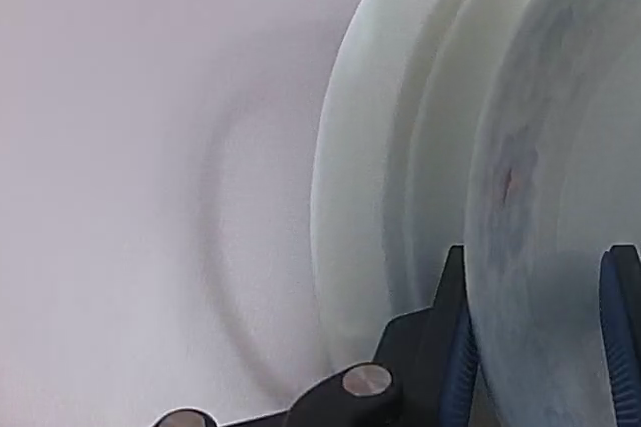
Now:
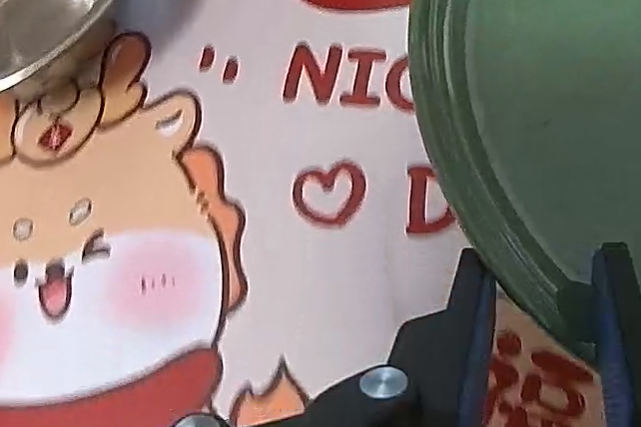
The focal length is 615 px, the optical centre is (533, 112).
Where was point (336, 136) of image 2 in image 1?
out of view
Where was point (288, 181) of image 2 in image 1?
out of view
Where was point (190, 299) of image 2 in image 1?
out of view
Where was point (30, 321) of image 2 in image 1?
out of view
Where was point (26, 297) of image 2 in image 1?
out of view
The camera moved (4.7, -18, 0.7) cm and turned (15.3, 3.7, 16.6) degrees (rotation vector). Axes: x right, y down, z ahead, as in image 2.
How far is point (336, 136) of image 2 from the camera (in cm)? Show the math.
Match in image 1: out of view, so can't triangulate
Estimated depth ≈ 25.1 cm
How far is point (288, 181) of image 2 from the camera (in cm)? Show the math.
Match in image 1: out of view, so can't triangulate
Estimated depth ≈ 23.6 cm
